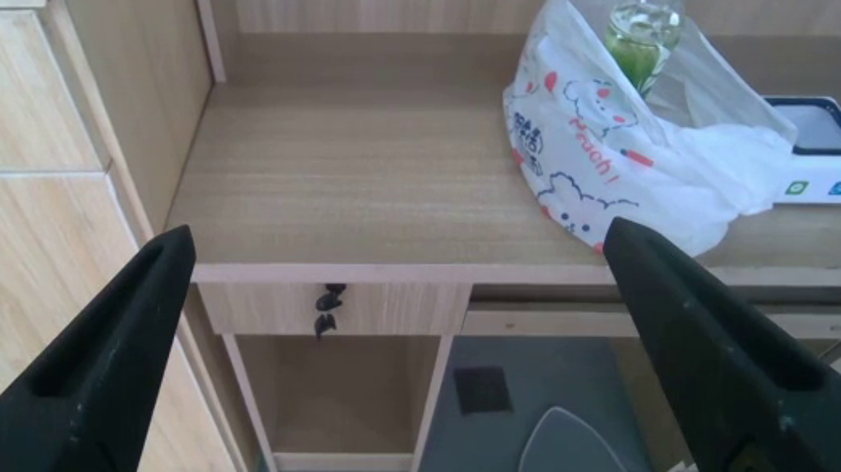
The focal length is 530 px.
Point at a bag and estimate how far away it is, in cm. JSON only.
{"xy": [606, 140], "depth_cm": 44.1}
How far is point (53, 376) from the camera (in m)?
0.086
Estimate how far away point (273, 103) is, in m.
0.617
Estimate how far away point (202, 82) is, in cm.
60.9
